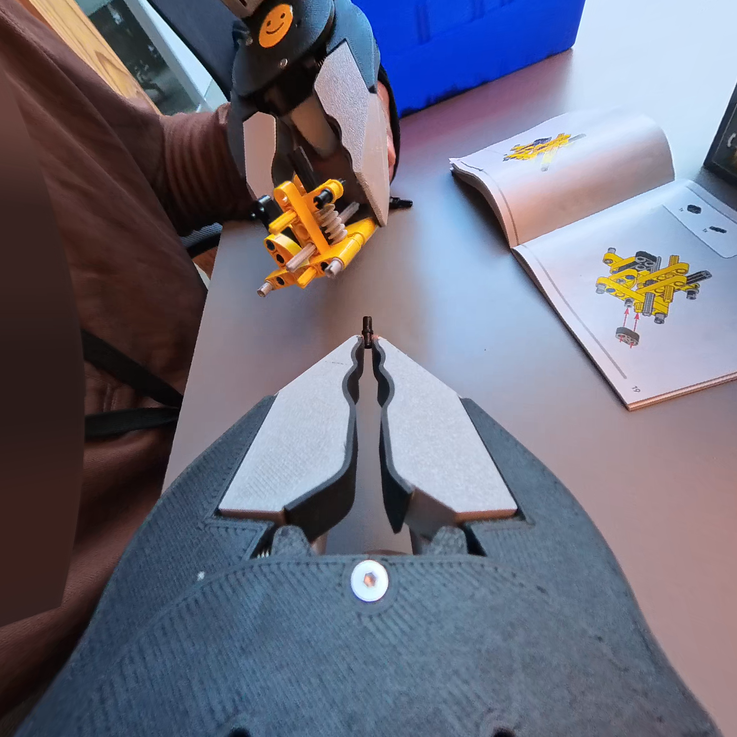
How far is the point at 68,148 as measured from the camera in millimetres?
222

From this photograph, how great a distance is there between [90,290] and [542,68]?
1.436ft

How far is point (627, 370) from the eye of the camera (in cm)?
15.0

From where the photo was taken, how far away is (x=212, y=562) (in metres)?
0.06

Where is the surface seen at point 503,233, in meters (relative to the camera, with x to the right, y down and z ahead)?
(0.095, -0.095, 0.218)

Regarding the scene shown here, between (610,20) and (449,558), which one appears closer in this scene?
(449,558)

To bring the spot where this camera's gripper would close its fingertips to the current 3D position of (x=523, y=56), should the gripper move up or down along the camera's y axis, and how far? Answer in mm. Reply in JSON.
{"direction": "up", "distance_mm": 285}

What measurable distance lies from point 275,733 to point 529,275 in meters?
0.22

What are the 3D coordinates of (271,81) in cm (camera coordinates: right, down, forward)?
(-5.6, -16.7, 18.0)

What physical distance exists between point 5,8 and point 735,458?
19.50 inches

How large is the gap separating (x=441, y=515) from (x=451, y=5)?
0.40 metres

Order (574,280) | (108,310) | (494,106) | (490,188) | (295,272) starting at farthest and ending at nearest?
(494,106) → (108,310) → (490,188) → (574,280) → (295,272)

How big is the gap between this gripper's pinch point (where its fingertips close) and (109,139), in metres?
0.29

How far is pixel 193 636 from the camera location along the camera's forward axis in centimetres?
4.4

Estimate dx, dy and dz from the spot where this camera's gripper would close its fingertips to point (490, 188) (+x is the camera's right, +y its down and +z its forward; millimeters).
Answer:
(81, -105, 52)

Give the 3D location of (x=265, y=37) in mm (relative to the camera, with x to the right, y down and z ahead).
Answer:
(-62, -198, 185)

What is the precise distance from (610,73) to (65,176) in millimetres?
433

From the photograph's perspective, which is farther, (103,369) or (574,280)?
(103,369)

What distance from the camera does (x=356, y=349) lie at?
0.12m

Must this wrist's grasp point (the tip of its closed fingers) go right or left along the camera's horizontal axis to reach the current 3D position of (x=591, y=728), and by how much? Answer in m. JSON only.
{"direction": "right", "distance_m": 0.027}

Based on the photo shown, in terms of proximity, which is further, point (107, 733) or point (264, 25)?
point (264, 25)

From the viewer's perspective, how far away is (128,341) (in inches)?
9.46

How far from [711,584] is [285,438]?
15.8 centimetres

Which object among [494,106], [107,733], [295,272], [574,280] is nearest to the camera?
[107,733]

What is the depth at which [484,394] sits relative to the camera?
0.555ft

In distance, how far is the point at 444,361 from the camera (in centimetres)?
18.7

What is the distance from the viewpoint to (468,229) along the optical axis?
0.23 m
